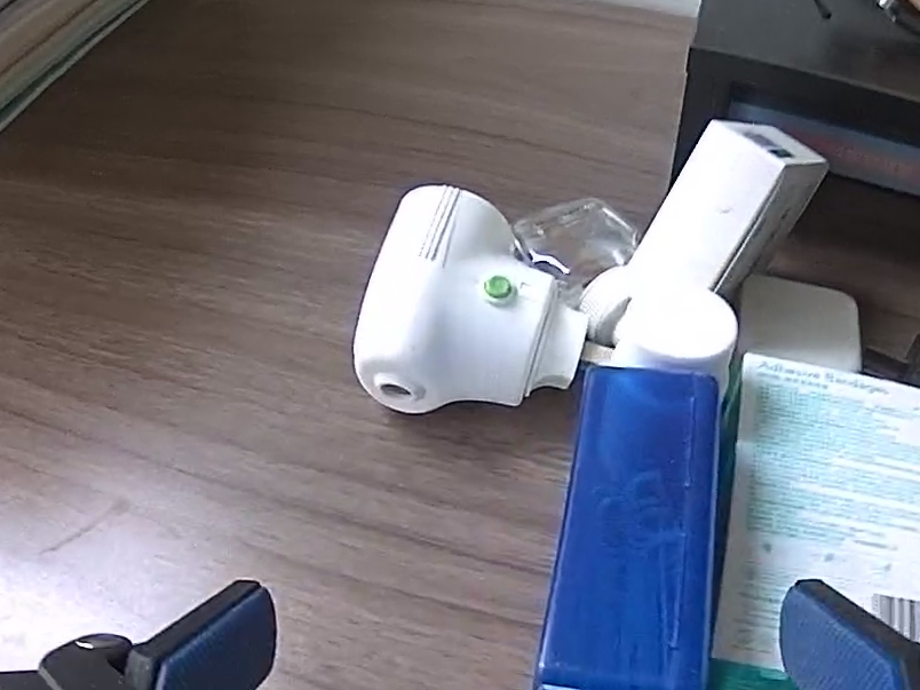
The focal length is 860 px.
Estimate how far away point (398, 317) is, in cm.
23.3
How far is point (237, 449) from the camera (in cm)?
25.0
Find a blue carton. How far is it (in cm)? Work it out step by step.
Pixel: (626, 640)
Edges: (555, 564), (713, 588)
Size in the image = √((713 − 555)² + (588 − 564)²) = 160 px
Real size ≈ 3.1 cm
Distance = focal length × real size / size in the image = 860 × 3.1 / 160 = 16.7 cm
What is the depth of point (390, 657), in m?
0.210
